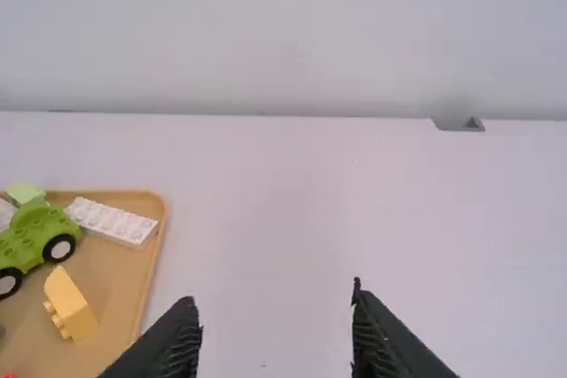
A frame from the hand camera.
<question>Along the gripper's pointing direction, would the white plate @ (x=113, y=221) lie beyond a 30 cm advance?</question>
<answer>No</answer>
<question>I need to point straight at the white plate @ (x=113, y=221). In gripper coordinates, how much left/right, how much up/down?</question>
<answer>15.6 cm to the left; 13.6 cm down</answer>
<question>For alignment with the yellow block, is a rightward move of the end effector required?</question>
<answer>No</answer>
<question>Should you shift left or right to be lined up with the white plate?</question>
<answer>Left</answer>
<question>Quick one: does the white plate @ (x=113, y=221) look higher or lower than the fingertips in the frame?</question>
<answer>Higher</answer>
